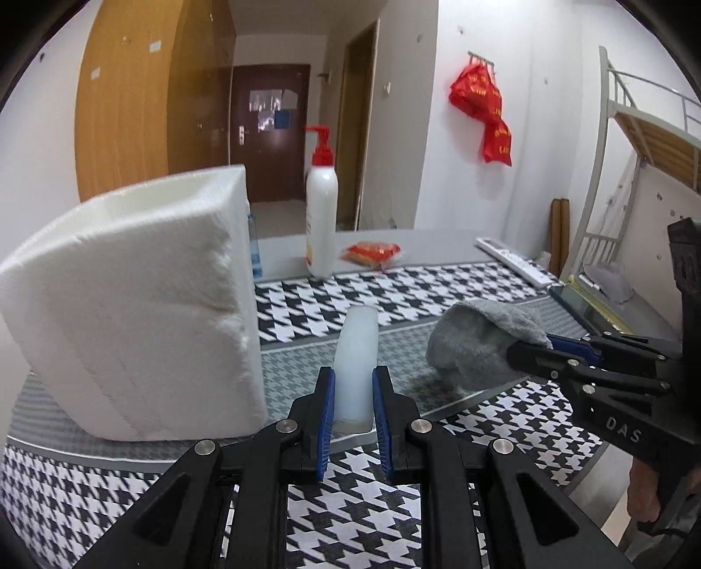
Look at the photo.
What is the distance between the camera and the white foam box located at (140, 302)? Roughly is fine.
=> ~9 centimeters.
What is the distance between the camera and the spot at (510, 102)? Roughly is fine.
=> ~109 centimeters.
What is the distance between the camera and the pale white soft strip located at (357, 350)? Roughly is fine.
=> ~14 centimeters.
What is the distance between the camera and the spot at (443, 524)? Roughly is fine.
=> ~4 centimeters.
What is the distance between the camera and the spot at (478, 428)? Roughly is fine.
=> ~19 centimeters.
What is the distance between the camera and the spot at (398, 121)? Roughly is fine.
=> ~135 centimeters.
